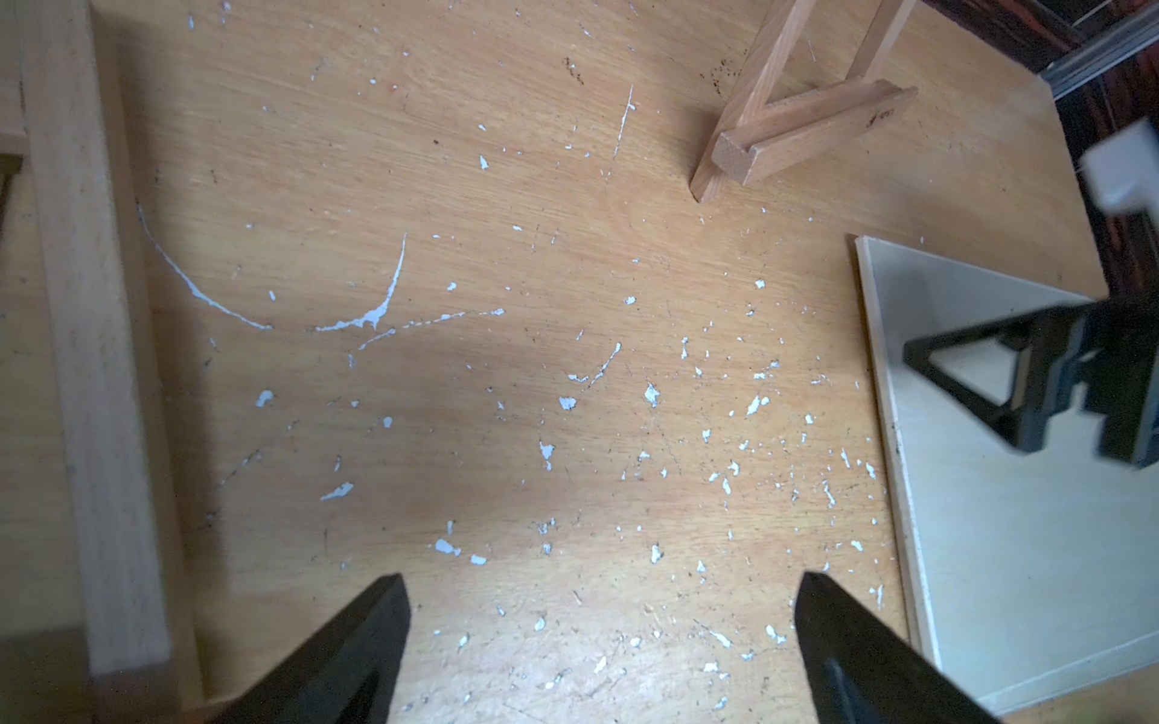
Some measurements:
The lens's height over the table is 20 cm.
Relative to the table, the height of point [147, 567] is 2 cm.
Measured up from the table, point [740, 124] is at 5 cm.
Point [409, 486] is 0 cm above the table.
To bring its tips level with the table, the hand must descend 10 cm.
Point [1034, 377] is 11 cm above the table.
